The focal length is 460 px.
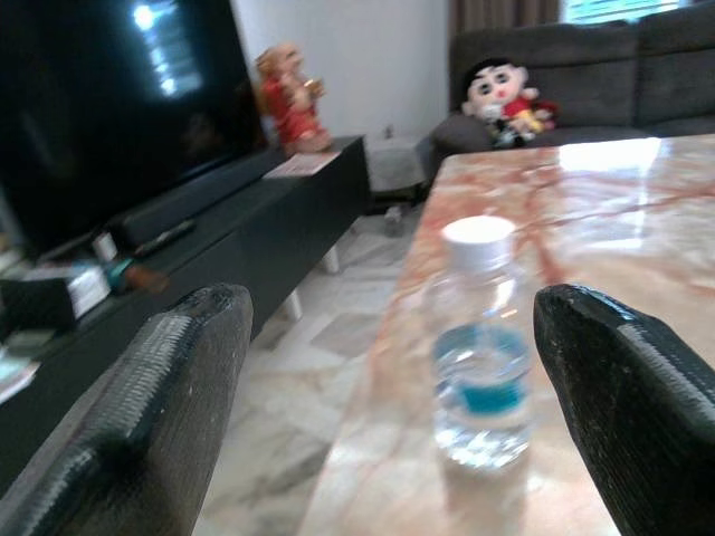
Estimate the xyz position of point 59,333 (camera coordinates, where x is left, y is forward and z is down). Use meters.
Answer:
(0.536, 0.801, 0.129)

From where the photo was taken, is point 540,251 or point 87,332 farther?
point 87,332

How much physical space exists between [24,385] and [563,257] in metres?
0.771

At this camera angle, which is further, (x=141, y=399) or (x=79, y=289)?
(x=79, y=289)

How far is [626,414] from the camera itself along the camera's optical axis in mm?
68

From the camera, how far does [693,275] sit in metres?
0.392

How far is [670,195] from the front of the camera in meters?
0.549

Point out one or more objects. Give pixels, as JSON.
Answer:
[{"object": "plush toy", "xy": [502, 96]}]

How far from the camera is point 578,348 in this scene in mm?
81

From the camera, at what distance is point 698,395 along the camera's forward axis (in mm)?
58

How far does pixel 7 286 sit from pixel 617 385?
1.002 m

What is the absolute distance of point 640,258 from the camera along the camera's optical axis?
0.429 metres

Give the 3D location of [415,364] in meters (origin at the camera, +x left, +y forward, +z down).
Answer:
(-0.041, 0.339, 0.077)

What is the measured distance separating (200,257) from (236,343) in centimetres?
97.1

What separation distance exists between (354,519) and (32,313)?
0.819 meters

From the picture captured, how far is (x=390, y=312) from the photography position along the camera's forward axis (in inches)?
16.11

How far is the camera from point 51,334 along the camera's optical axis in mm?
803
